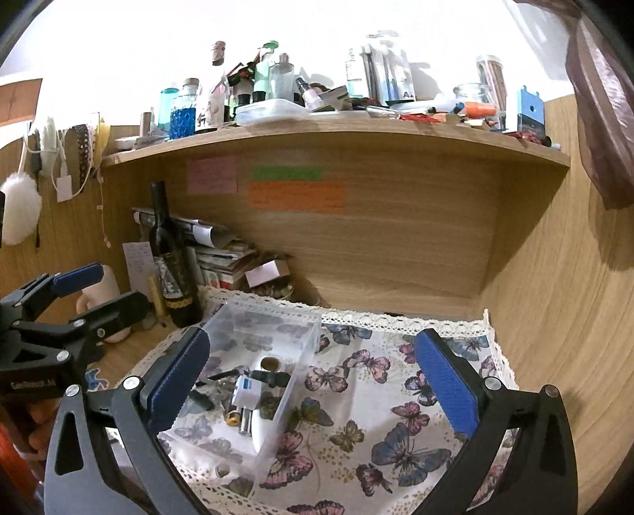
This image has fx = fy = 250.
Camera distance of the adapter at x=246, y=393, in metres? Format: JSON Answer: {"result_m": 0.249}
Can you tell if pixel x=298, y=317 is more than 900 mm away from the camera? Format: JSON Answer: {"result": false}
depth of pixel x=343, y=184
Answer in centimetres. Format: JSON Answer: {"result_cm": 46.2}
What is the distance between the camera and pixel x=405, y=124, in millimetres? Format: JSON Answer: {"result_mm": 211}
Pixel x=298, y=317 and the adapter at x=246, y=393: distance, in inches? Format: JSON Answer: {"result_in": 8.7}
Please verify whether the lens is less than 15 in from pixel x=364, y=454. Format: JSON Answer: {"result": true}
